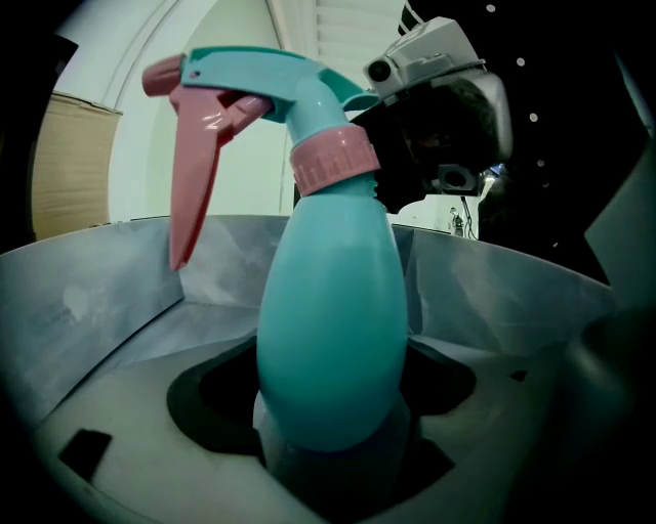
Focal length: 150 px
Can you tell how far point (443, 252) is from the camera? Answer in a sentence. Looking through the camera, point (443, 252) is about 135 mm away.
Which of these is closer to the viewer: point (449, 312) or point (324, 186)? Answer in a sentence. Checking point (449, 312) against point (324, 186), the one with less depth is point (324, 186).
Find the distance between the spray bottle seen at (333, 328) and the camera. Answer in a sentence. From the viewpoint of this photo, the spray bottle seen at (333, 328) is 53 mm away.
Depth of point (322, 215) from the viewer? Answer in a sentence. The picture puts point (322, 215) at a depth of 61 mm.
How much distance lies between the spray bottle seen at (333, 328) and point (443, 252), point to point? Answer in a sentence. distance from the spray bottle seen at (333, 328) to point (443, 252) is roughly 146 mm
